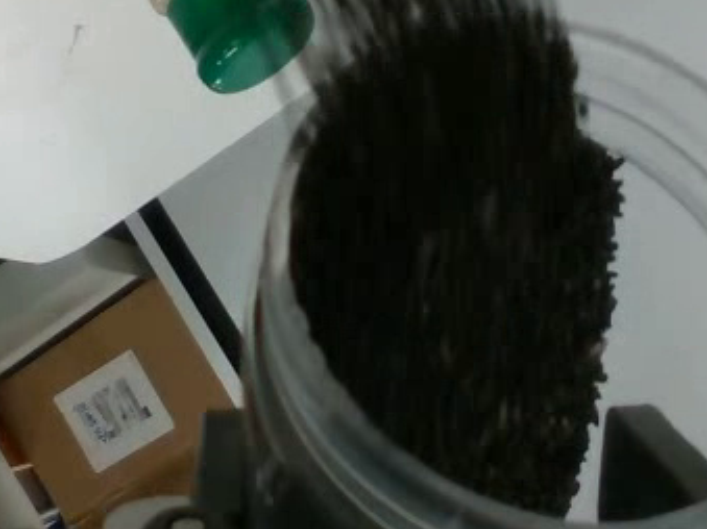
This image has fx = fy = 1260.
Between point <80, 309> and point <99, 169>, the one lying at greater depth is point <80, 309>.
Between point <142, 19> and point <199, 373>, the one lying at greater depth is point <199, 373>.
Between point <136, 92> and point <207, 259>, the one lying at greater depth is point <207, 259>.
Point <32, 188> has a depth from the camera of 64.2 cm.
